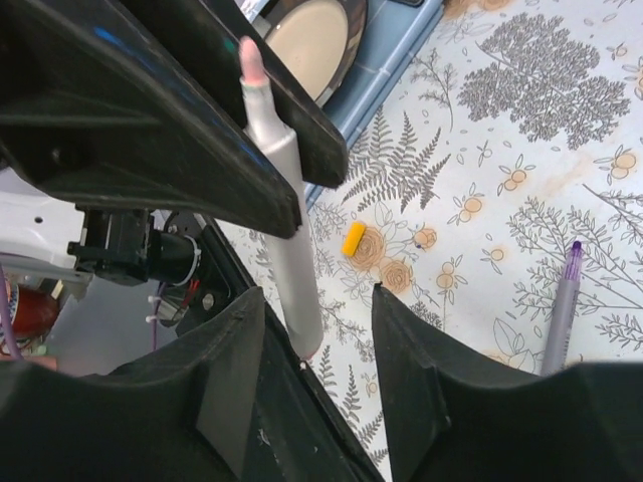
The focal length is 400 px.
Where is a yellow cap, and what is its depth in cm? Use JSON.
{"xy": [354, 236], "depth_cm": 35.0}
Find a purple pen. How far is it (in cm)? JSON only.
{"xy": [564, 311], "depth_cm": 23.5}
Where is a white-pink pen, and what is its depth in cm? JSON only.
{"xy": [291, 255], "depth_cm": 11.0}
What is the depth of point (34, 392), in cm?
3.6
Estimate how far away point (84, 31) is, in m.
0.073
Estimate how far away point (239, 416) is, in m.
0.105
